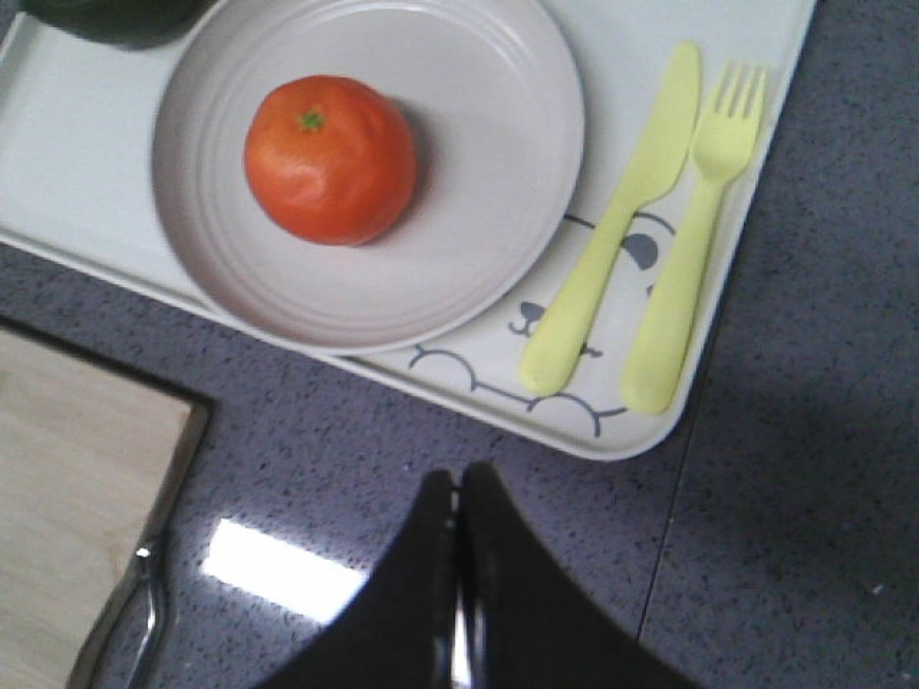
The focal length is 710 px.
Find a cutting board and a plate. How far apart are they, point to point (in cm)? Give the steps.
Cutting board: at (94, 437), depth: about 31.7 cm
Plate: at (480, 72), depth: about 33.8 cm
Difference in the image plane: about 24.2 cm
Depth difference = 33.8 - 31.7 = 2.1 cm
Total distance = sqrt(difference in the image plane^2 + depth difference^2) = sqrt(24.2^2 + 2.1^2) = 24.3 cm
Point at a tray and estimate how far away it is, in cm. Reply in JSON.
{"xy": [78, 99], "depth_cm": 37.2}
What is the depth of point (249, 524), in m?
0.32
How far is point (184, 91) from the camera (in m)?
0.34
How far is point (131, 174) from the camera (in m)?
0.36
